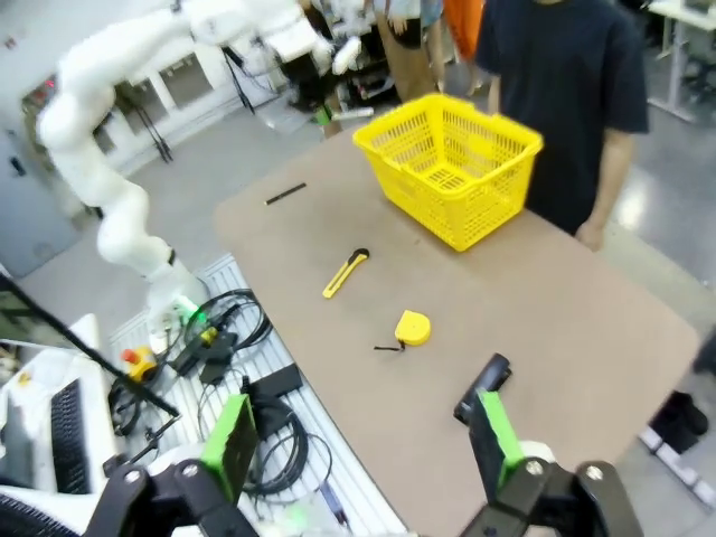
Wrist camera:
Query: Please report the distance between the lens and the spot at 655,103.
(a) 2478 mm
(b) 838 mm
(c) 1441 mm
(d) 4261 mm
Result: (a) 2478 mm
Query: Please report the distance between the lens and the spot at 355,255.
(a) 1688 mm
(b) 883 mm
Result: (b) 883 mm
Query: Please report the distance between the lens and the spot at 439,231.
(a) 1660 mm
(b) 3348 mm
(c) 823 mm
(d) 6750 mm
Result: (c) 823 mm
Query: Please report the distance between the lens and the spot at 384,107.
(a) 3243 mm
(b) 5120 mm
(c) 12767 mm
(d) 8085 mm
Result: (a) 3243 mm
